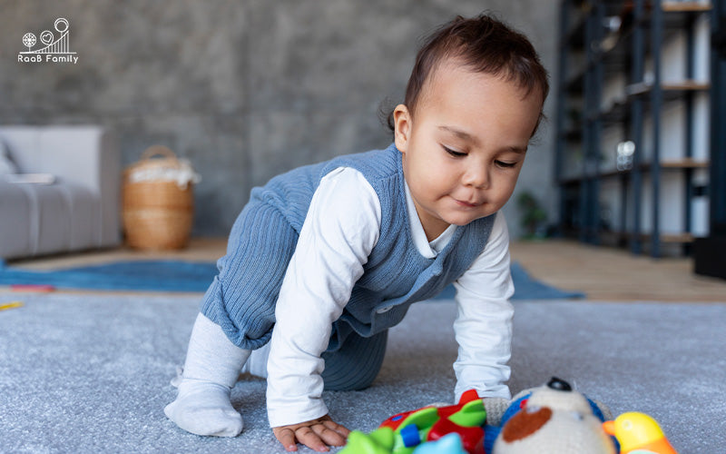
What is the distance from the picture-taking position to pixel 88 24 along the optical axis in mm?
4594

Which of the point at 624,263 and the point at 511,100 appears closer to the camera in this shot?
the point at 511,100

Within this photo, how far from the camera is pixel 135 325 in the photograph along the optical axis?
4.25ft

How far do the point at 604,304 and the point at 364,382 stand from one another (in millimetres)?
978

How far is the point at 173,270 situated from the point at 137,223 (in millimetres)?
1125

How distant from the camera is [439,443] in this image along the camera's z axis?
0.44 m

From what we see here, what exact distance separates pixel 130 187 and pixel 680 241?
279 centimetres

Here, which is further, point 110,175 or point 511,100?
point 110,175

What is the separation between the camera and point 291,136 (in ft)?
15.2

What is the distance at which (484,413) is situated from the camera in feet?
1.93

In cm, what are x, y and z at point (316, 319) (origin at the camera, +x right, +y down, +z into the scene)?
(-5, 10, 67)

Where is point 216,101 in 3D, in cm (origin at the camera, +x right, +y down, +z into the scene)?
(-108, -93, 462)

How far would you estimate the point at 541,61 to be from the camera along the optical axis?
718 mm

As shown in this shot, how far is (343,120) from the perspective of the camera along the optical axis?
462 cm

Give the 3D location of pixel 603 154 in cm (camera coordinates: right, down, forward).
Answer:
(159, -48, 412)

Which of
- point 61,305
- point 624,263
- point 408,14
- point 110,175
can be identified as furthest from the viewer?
point 408,14

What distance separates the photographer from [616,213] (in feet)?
13.1

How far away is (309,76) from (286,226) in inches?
158

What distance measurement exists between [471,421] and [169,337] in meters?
0.77

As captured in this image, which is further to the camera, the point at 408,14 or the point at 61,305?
the point at 408,14

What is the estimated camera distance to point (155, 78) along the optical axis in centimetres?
462

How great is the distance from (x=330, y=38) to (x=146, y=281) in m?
3.10

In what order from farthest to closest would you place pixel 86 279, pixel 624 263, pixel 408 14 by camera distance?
pixel 408 14 > pixel 624 263 > pixel 86 279
